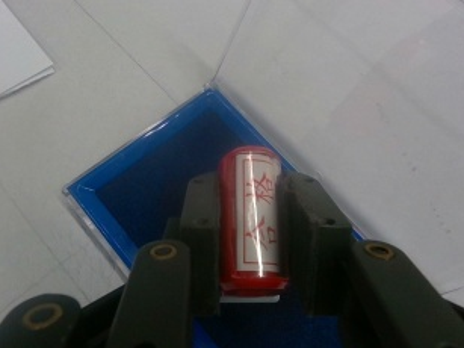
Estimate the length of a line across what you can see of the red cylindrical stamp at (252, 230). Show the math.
Real size ≈ 4.3 cm
Edges: (251, 147), (254, 295)
Size in the image = √((254 − 251)² + (295 − 147)²) = 148 px
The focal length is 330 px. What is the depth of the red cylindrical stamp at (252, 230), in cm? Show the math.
Distance = focal length × real size / size in the image = 330 × 4.3 / 148 = 9.6 cm
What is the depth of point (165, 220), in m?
0.14
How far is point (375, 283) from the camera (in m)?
0.06
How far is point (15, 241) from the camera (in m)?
0.14
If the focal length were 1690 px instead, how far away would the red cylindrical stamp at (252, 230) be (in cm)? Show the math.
Distance = focal length × real size / size in the image = 1690 × 4.3 / 148 = 49.1 cm
